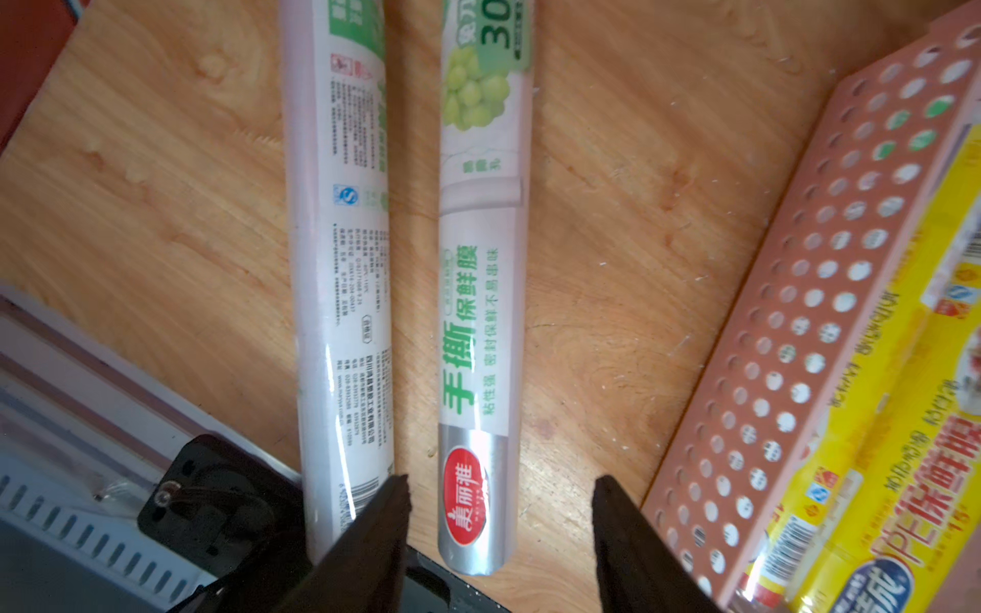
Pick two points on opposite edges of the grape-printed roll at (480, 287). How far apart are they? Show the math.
True span ≈ 4.5 cm
Endpoints: (438, 287), (524, 288)
Span in pixels = √((524 - 438)² + (288 - 287)²) = 86 px
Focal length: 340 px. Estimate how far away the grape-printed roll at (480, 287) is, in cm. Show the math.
Depth = focal length × true span / span in pixels = 340 × 4.5 / 86 = 17.8 cm
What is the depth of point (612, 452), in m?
0.24
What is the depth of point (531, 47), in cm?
16.7
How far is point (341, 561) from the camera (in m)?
0.07
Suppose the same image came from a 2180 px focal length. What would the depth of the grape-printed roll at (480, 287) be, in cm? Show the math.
Depth = focal length × true span / span in pixels = 2180 × 4.5 / 86 = 114.1 cm
